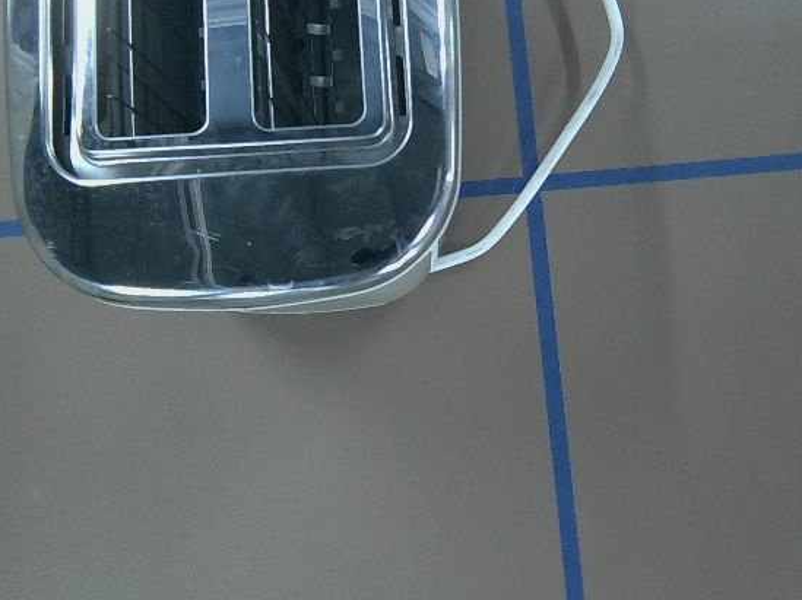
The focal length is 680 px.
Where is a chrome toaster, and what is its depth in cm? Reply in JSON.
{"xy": [231, 89], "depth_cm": 22.4}
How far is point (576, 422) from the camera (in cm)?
39.4
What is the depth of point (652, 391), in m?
0.395
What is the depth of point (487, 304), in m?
0.401
